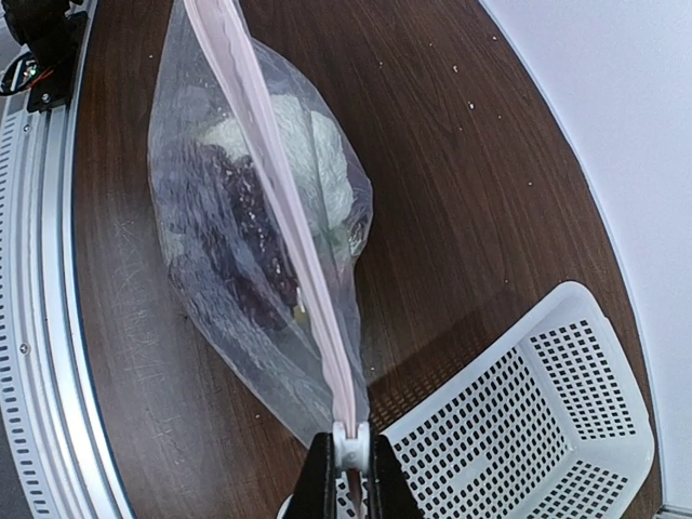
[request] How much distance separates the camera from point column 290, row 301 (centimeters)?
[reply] 23.5 cm
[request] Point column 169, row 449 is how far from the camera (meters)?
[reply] 0.281 m
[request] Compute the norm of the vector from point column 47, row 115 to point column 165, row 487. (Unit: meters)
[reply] 0.459 m
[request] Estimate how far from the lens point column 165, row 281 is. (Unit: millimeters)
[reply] 324 mm
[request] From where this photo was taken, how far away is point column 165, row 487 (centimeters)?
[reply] 26.9 cm
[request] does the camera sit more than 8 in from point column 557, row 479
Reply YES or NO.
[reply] YES
